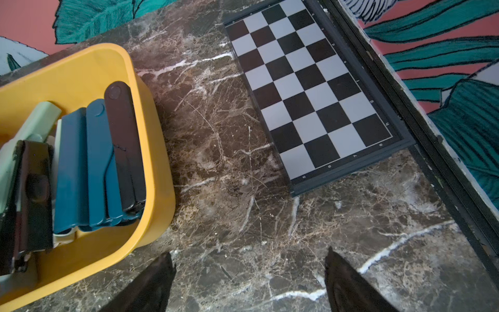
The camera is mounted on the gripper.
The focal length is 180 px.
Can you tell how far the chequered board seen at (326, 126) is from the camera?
19.0 cm
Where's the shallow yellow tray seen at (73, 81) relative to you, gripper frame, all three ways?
24.3 cm to the left, 7.1 cm up, 19.8 cm forward
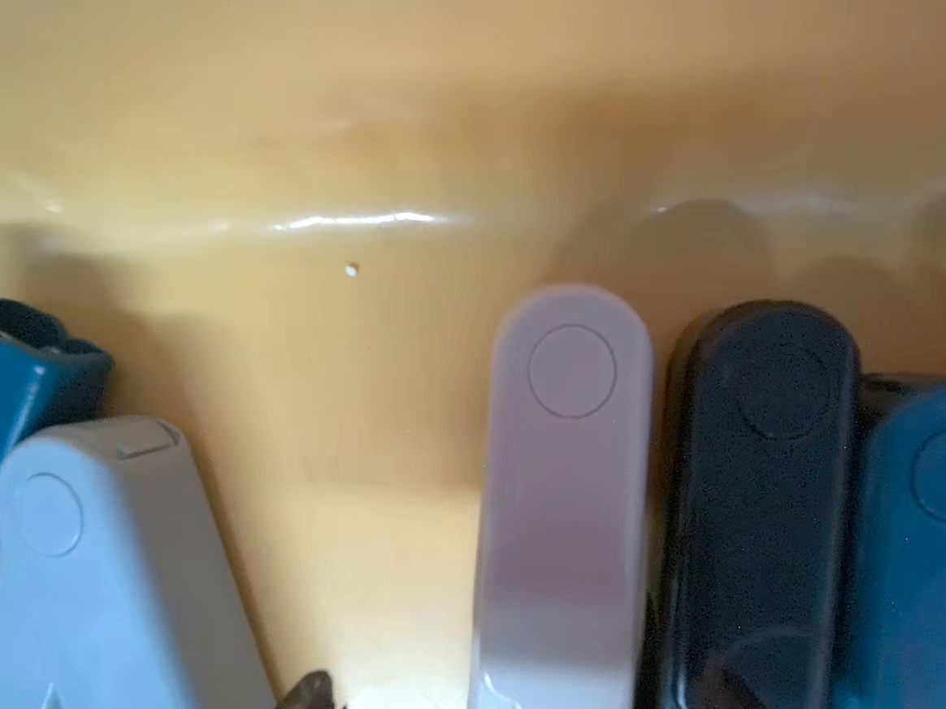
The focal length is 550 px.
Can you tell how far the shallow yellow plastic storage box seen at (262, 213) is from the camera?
12.5 cm
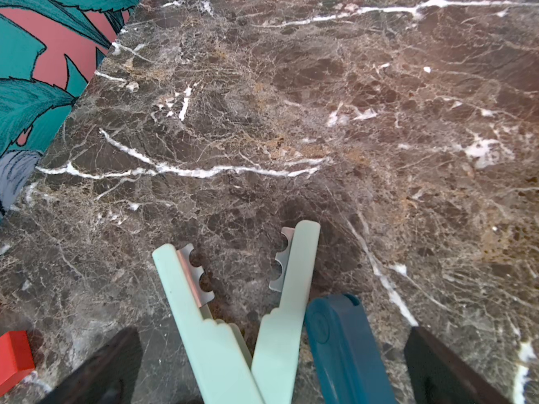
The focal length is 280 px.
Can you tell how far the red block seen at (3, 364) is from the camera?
19.4 cm
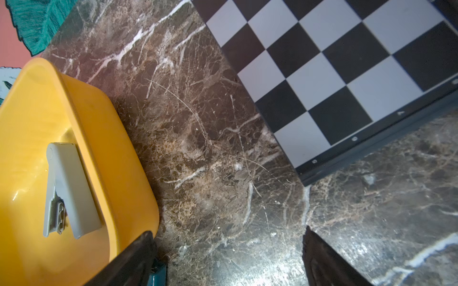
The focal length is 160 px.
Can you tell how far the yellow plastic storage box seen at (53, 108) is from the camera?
22.8 cm
